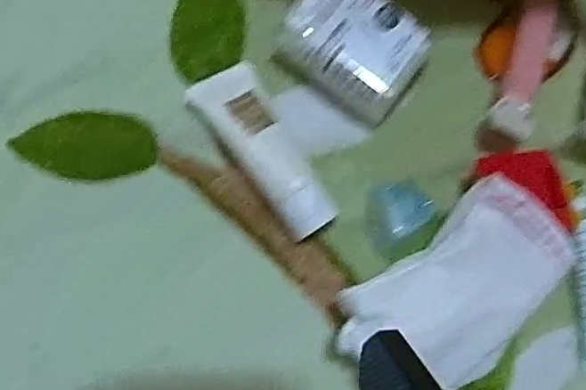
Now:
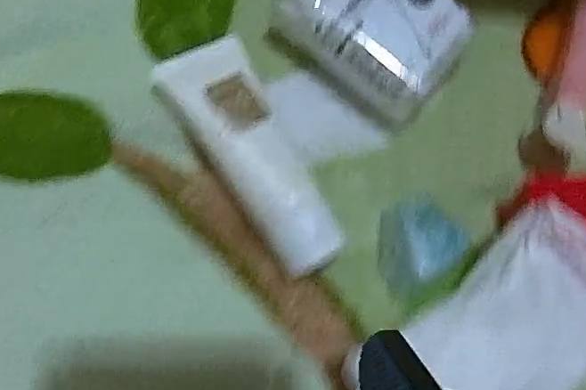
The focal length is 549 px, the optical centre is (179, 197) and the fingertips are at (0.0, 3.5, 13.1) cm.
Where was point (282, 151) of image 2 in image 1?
[287, 148]
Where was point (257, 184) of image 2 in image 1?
[269, 174]
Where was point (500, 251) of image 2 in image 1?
[458, 213]
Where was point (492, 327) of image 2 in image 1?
[449, 269]
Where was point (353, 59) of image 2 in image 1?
[336, 74]
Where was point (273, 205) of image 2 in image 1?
[282, 188]
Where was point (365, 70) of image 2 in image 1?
[345, 83]
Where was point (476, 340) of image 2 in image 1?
[436, 278]
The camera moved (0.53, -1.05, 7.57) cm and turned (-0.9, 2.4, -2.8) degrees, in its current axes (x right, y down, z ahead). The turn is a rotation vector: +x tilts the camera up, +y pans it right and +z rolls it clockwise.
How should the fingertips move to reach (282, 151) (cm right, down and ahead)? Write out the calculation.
In image 1: (287, 148)
Lens distortion: small
With the camera's turn undone = (287, 148) rotated by (0.9, -2.4, 2.8) degrees = (266, 144)
Parallax in x = 266 − 282 = -16 px
Pixels from centre = 266 − 179 = 87 px
Depth = (focal length × move right − pixels from centre × move ahead) / parallax = (549 × 0.53 − 87 × 7.57) / (-16) = (290.97 − 658.59) / (-16) = -367.62 / (-16) = 23.0 cm
Right of the camera = (x − centre x) × depth / focal length = (282 − 179) × 23.0 / 549 = 4.3 cm
Down from the camera = (y − centre y) × depth / focal length = (151 − 197) × 23.0 / 549 = -1.9 cm
From the fingertips = (right, down, depth) − fingertips = (4.3, -1.9, 23.0) − (0.0, 3.5, 13.1) = (4.3, -5.4, 9.9) cm
Between the fingers? no
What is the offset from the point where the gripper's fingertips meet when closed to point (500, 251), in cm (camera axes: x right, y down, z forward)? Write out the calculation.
In image 1: (458, 213)
Lens distortion: too large to triangulate
Depth ≈ 19.1 cm
Right of the camera ≈ 12.8 cm
Down from the camera ≈ 2.2 cm
From the fingertips = (right, down, depth) − fingertips = (12.8, 2.2, 19.1) − (0.0, 3.5, 13.1) = (12.8, -1.3, 6.0) cm
Between the fingers? no
